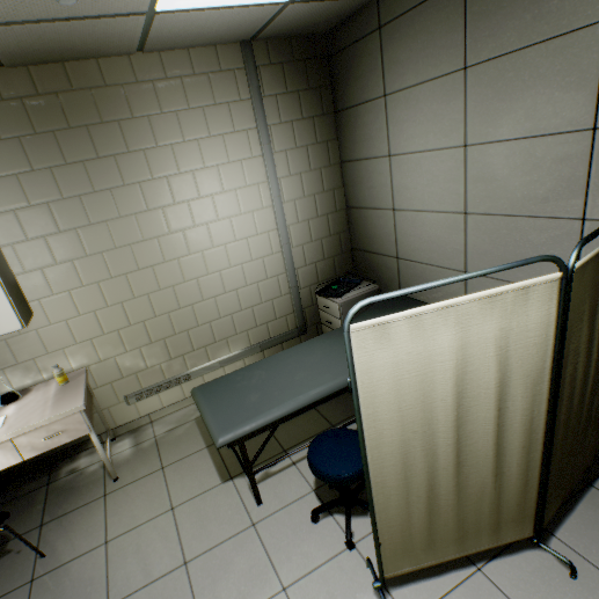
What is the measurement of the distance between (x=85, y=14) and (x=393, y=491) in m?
3.14

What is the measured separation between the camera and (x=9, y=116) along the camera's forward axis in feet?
9.09

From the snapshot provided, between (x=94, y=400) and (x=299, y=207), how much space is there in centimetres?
289

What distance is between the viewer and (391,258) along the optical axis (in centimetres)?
397

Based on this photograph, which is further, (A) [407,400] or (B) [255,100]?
(B) [255,100]

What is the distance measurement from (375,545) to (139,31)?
356cm

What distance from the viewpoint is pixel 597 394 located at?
2.11 meters

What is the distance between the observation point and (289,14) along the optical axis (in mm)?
3024

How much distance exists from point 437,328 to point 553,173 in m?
1.60

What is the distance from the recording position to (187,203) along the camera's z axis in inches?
139

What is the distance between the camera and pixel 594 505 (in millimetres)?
2331

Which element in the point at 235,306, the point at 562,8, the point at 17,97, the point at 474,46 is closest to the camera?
the point at 562,8

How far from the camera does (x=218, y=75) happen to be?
341 cm

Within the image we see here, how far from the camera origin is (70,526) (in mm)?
2753

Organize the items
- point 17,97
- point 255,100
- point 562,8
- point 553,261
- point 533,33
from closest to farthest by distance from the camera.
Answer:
1. point 553,261
2. point 562,8
3. point 533,33
4. point 17,97
5. point 255,100

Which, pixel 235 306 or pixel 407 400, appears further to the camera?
pixel 235 306

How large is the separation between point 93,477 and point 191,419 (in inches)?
39.8

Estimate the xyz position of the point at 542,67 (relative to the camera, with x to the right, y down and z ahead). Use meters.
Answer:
(1.38, -1.31, 2.27)

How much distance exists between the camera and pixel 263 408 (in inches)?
102

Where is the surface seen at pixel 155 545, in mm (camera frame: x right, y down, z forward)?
(-1027, 1754, 2499)

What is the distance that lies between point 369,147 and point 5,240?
3.33 m

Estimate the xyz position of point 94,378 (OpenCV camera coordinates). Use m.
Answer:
(-2.02, 0.78, 3.49)

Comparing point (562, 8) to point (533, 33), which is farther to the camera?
point (533, 33)
